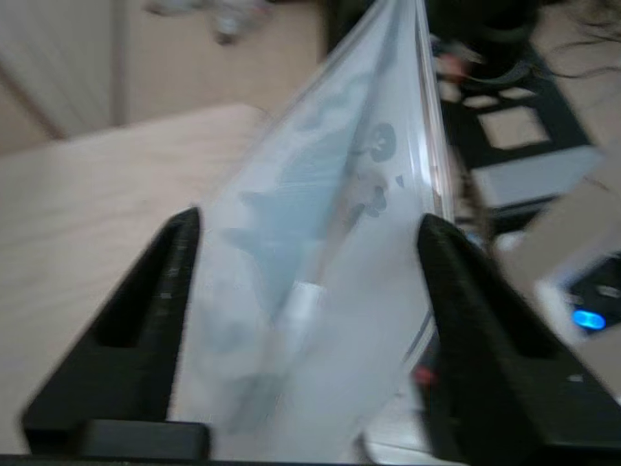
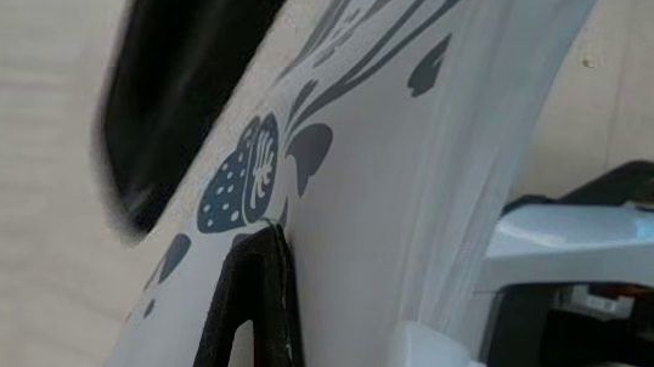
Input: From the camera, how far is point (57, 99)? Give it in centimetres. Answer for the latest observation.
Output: Approx. 28.4 cm
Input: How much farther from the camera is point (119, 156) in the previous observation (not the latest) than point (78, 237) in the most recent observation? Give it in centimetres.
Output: 7.1 cm
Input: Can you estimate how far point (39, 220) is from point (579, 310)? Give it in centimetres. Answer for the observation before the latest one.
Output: Approx. 51.5 cm
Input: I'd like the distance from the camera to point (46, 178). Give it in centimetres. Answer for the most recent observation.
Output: Approx. 27.6 cm
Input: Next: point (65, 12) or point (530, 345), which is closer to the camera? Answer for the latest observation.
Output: Point (65, 12)
